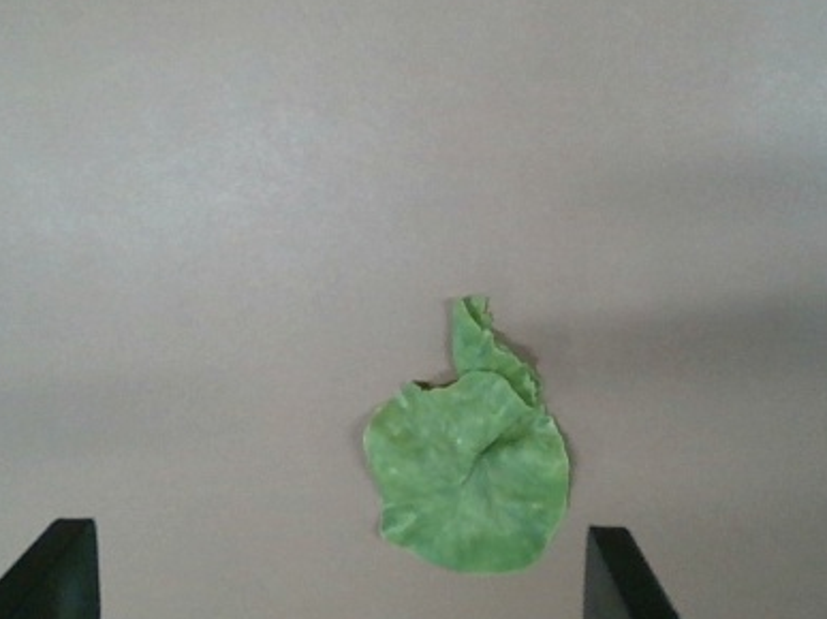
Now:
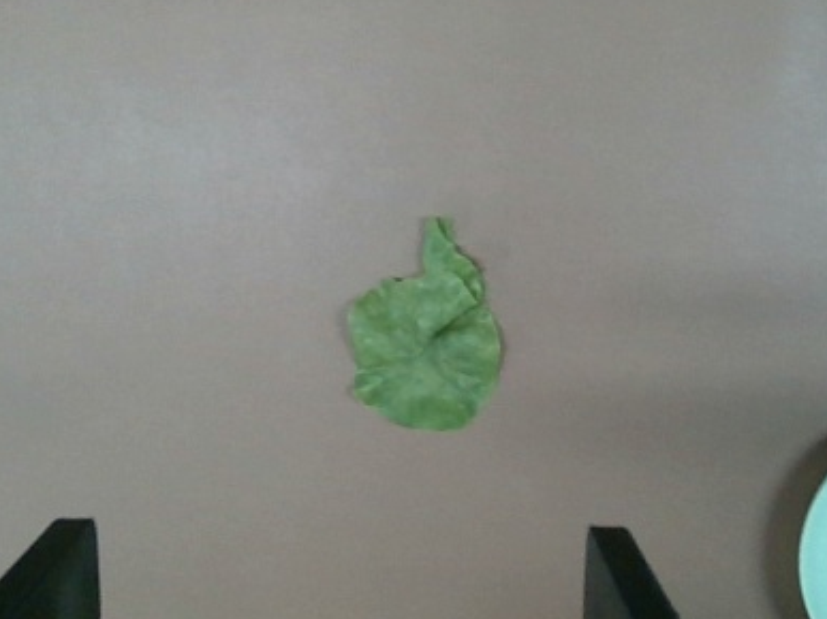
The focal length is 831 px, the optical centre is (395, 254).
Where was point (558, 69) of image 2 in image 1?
[611, 81]
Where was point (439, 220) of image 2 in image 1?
[469, 302]
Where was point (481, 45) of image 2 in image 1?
[502, 60]
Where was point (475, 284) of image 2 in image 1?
[526, 383]
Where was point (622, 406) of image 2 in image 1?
[741, 524]
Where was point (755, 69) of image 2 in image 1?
out of view
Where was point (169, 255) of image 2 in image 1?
[127, 377]
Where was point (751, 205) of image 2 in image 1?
out of view
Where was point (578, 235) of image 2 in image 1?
[659, 304]
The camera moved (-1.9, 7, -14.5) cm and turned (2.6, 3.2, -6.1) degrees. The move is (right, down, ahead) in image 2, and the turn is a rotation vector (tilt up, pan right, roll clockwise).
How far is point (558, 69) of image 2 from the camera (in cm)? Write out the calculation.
Same point in image 1: (611, 81)
Lens distortion: small
With the camera's turn undone = (611, 81) rotated by (-2.6, -3.2, 6.1) degrees = (575, 143)
Parallax in y = 143 - 69 = 74 px
Pixels from centre = 143 - 254 = -111 px
Depth = (focal length · move down - pixels from centre · move ahead) / parallax = (831 · 7 - (-111) · (-14.5)) / 74 = (5817 - 1609.5) / 74 = 4207.5 / 74 = 56.9 cm
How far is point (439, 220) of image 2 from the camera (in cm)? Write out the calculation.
Same point in image 1: (469, 302)
Lens distortion: small
With the camera's turn undone = (469, 302) rotated by (-2.6, -3.2, 6.1) degrees = (415, 345)
Parallax in y = 345 - 220 = 125 px
Pixels from centre = 345 - 254 = 91 px
Depth = (focal length · move down - pixels from centre · move ahead) / parallax = (831 · 7 - 91 · (-14.5)) / 125 = (5817 - (-1319.5)) / 125 = 7136.5 / 125 = 57.1 cm
